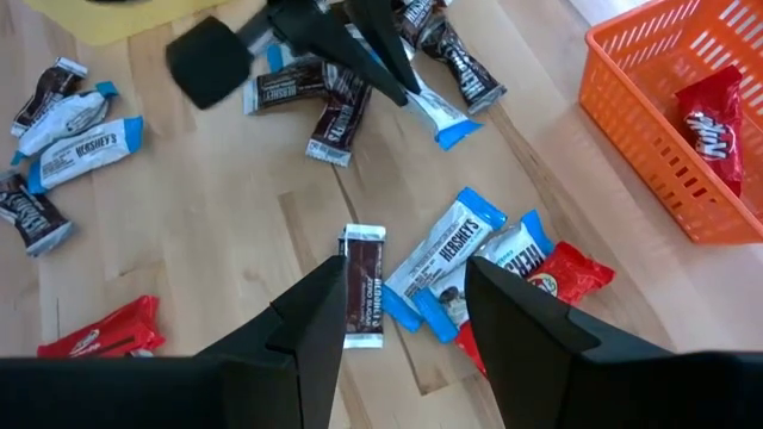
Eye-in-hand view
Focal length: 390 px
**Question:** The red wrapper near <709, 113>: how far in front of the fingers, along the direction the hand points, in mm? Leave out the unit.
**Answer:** 150

